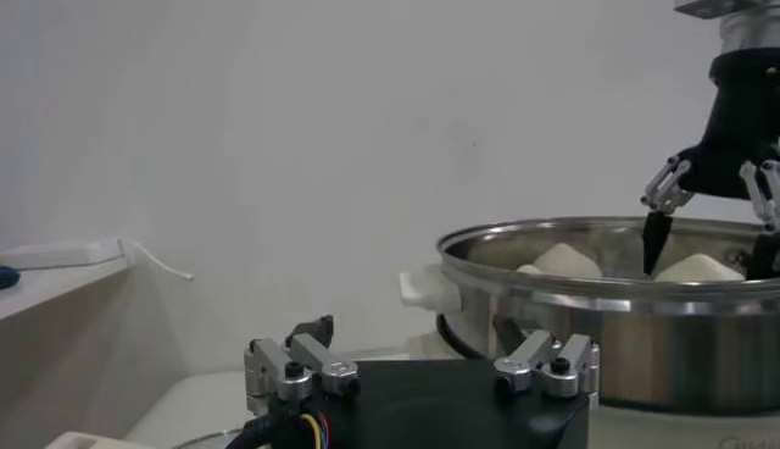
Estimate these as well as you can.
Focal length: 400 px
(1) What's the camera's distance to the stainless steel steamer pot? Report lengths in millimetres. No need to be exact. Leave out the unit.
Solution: 209
